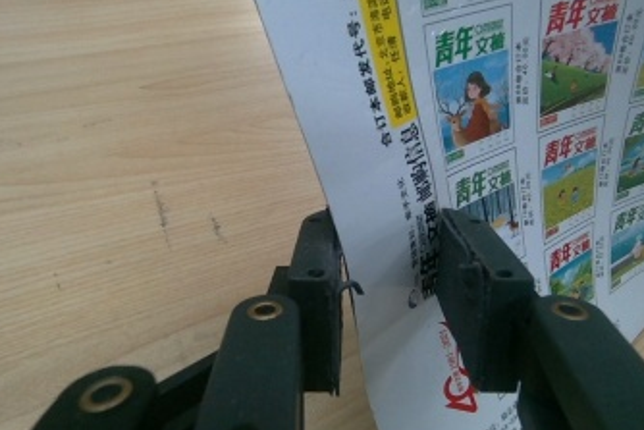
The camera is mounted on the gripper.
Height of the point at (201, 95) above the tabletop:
0.0 inches
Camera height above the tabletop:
6.1 inches
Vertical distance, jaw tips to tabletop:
2.6 inches
